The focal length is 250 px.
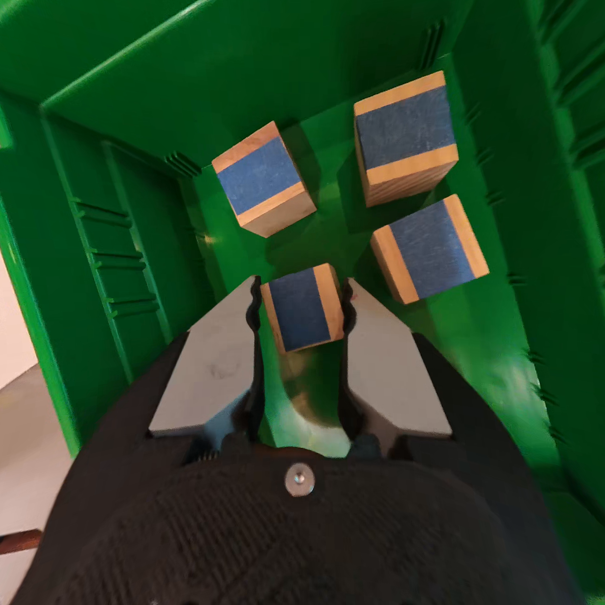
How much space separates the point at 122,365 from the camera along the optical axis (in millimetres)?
114

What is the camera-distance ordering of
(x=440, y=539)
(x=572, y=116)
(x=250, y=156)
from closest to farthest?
1. (x=440, y=539)
2. (x=572, y=116)
3. (x=250, y=156)

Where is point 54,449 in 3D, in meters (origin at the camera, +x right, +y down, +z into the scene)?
(-0.235, 0.140, 0.241)

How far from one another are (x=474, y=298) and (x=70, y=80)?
0.721 feet

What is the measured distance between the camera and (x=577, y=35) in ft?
0.270

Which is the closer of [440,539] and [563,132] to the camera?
[440,539]

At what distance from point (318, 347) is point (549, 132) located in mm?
148

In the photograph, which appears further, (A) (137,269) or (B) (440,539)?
(A) (137,269)

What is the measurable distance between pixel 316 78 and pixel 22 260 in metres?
0.154

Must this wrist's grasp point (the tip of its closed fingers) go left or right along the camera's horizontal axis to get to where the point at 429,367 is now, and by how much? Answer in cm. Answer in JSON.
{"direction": "right", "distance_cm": 4.0}

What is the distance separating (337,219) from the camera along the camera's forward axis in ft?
0.530

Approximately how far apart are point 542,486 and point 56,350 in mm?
259

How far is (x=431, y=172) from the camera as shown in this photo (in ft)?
0.390

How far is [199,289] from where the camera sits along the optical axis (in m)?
0.172

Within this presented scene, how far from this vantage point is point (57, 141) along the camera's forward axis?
11.3cm

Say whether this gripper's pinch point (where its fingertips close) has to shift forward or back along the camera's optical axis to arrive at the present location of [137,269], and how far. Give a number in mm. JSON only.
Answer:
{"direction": "back", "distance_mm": 18}

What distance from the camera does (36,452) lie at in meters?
0.247

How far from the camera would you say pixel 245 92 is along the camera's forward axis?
12.9cm

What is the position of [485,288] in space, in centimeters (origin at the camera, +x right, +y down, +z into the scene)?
(10.7, -0.8, 14.8)

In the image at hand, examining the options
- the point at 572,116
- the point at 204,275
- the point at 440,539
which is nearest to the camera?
the point at 440,539

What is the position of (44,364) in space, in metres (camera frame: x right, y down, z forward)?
(-0.094, 0.023, 0.093)

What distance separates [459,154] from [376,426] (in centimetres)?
15.6

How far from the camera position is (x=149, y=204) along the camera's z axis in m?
0.152

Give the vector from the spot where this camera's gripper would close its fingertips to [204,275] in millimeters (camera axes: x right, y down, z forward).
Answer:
(-70, -5, 29)

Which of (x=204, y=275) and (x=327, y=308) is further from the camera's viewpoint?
(x=204, y=275)

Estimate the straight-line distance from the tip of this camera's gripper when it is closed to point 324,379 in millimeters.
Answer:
72

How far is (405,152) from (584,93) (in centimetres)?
5.6
